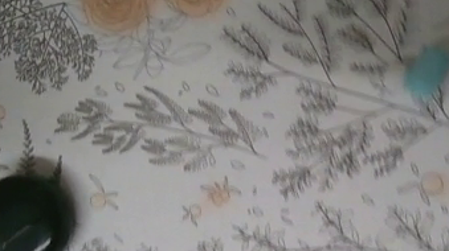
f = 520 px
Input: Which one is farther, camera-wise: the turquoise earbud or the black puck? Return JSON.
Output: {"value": "black puck"}
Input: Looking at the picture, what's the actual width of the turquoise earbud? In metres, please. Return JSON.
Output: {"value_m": 0.014}
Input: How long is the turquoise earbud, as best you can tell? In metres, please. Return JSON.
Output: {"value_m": 0.022}
